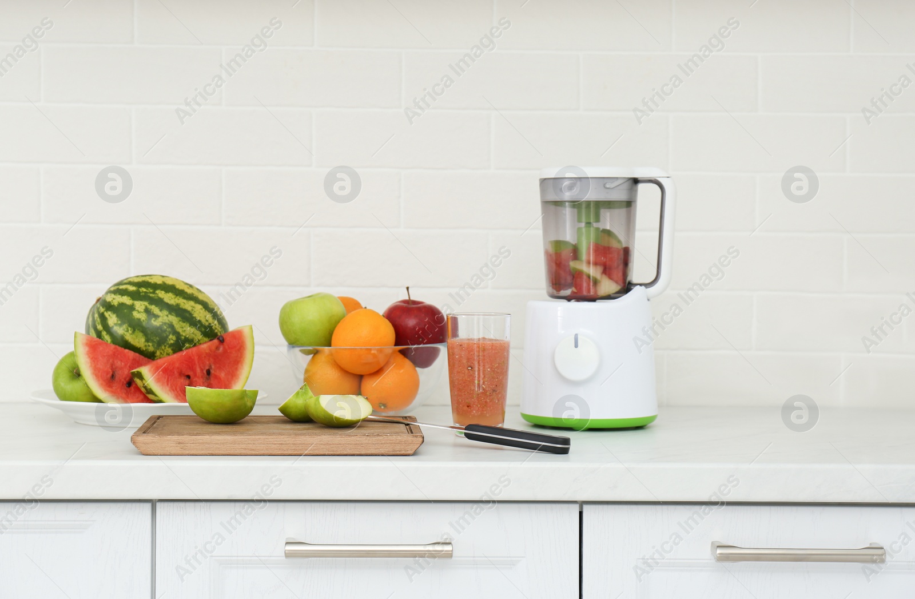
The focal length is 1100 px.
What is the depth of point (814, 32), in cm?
162.1
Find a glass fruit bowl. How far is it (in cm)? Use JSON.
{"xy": [373, 373], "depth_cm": 135.9}
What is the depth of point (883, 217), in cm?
162.1
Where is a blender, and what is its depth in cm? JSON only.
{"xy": [594, 302], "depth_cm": 133.8}
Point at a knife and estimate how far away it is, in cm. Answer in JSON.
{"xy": [498, 436], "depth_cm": 121.5}
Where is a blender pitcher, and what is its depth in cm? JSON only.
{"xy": [597, 231], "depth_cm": 140.2}
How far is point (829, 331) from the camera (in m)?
1.625
